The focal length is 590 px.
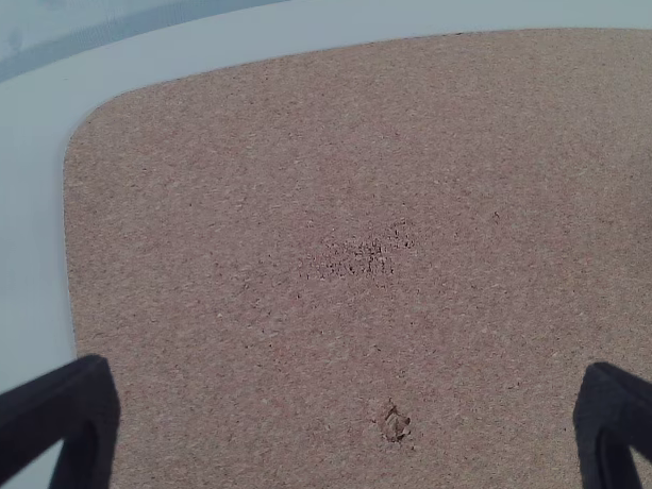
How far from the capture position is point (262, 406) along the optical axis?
215 millimetres

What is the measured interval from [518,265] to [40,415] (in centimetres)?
21.2

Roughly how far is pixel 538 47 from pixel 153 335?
0.255 meters

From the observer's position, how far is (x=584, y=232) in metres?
0.250

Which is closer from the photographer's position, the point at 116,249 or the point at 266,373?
the point at 266,373

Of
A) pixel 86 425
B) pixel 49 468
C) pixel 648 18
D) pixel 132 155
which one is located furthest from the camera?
pixel 648 18

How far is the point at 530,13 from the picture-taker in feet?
1.047

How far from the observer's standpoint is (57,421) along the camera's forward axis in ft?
0.245

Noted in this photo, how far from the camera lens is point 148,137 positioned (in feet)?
0.876

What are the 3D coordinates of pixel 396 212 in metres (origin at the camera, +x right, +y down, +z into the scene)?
(0.030, -0.014, 0.252)

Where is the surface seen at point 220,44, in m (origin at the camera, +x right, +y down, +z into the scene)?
(-0.058, -0.109, 0.297)

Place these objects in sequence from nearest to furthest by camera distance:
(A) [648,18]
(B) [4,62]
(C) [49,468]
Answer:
(C) [49,468] → (A) [648,18] → (B) [4,62]

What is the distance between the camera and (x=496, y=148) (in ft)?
0.880

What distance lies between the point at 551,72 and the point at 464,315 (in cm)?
15.5

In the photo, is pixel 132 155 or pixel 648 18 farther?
pixel 648 18

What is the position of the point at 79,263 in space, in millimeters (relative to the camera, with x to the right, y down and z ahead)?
(-110, 8, 239)

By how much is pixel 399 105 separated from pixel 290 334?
12.4 centimetres

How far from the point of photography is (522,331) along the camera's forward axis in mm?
229

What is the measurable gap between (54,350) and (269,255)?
0.104 m

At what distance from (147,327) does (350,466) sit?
3.84 inches

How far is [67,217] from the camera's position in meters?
0.248

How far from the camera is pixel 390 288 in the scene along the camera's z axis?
23.7 cm
